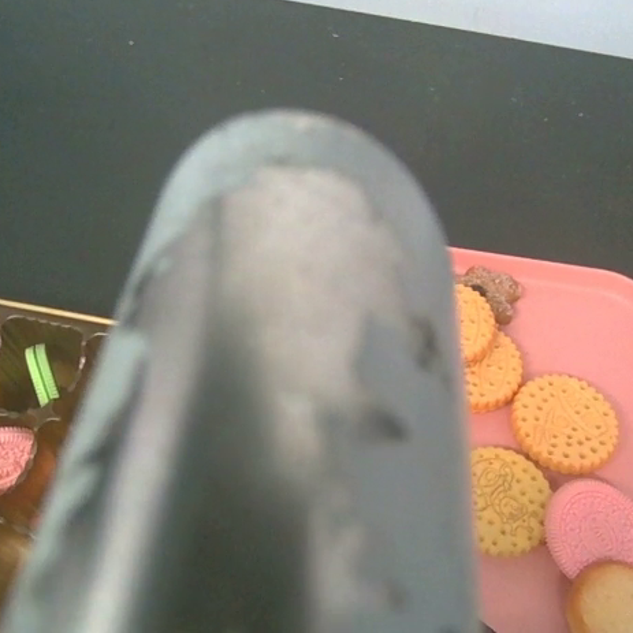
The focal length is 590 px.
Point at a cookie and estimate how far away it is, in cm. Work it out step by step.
Pixel: (565, 423)
Edge pixels: (512, 424), (618, 424)
Span in pixels = 618 - 512 = 106 px
Physical span ~ 4.8 cm
Distance from the camera = focal length * physical span / span in pixels = 590 * 4.8 / 106 = 26.7 cm
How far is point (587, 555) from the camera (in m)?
0.236
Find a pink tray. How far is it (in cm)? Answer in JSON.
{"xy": [613, 319], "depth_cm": 31.1}
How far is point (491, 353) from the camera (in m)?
0.288
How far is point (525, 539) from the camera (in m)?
0.243
